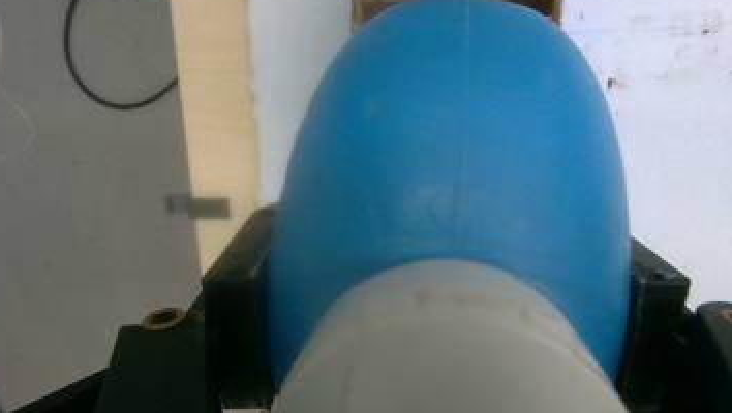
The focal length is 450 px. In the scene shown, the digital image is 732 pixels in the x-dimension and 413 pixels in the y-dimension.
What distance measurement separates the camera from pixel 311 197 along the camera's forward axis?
0.075 m

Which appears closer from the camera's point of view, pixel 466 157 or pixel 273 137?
pixel 466 157

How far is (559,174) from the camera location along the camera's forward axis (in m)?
0.070

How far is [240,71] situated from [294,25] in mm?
64

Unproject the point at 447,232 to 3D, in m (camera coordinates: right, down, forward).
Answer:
(0.012, 0.004, 0.067)

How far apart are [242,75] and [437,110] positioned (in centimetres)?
37.0

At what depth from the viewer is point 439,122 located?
0.070 m

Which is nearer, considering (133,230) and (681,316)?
(681,316)

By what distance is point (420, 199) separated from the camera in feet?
0.224

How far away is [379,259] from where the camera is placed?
6.8 cm

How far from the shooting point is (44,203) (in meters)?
1.051

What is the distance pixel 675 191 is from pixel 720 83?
0.089m

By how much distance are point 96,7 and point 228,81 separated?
76.1 centimetres

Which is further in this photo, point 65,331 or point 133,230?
point 65,331

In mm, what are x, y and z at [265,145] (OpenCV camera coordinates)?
(-91, -55, 410)

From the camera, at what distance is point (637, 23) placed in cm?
34.5

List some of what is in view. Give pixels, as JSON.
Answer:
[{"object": "white cap", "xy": [451, 383]}]

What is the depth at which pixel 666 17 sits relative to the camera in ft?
1.119
